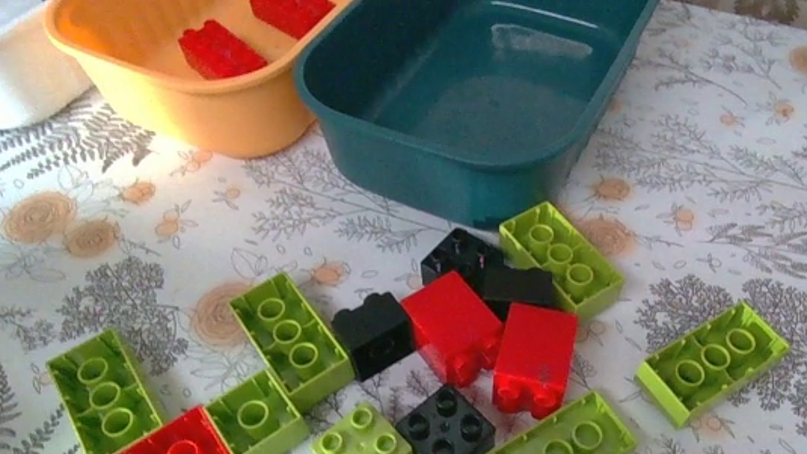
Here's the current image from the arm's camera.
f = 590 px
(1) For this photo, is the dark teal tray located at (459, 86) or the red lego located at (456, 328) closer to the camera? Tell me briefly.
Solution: The red lego.
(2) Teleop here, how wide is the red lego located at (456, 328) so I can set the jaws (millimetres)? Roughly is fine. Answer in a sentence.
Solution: My estimate is 37 millimeters.
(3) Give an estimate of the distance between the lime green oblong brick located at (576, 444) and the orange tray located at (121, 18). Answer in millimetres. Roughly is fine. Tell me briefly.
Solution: Looks like 396 millimeters.
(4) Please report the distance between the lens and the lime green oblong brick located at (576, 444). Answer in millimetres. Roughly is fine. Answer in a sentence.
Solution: That's 255 millimeters.
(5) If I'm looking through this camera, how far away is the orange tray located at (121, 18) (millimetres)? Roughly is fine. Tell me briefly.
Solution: Somewhere near 384 millimeters.
